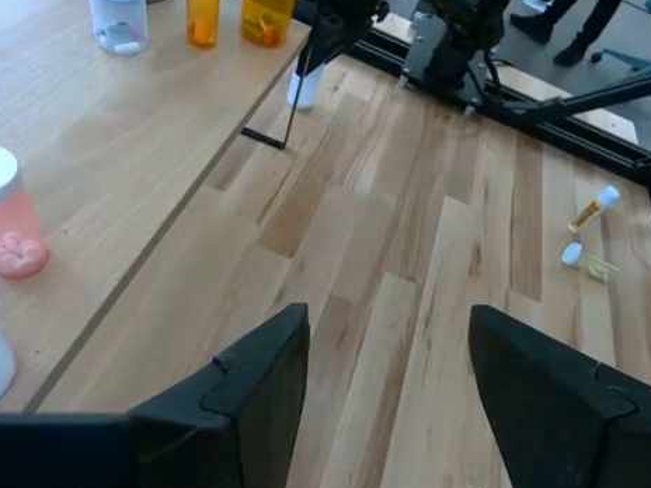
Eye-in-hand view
Which is closer to the camera if you compare the point at (212, 345) and the point at (518, 379)?
a. the point at (212, 345) b. the point at (518, 379)
-> b.
I'm wondering how far the point at (174, 278) is from the point at (622, 384).
a. 102 centimetres b. 62 centimetres c. 38 centimetres d. 23 centimetres
-> c.
Tell me if the point at (375, 410) is nearer to the camera than 21 centimetres.
a. Yes b. No
-> b.
